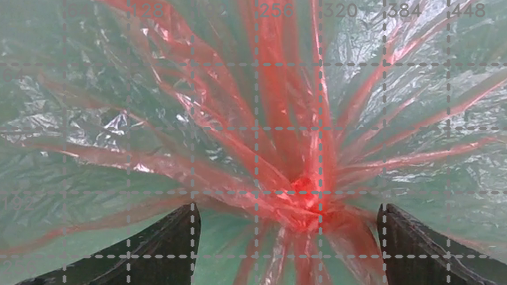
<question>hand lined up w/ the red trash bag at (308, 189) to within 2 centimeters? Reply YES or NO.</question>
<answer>YES.</answer>
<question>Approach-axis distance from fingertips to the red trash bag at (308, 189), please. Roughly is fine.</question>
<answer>1 centimeter.</answer>
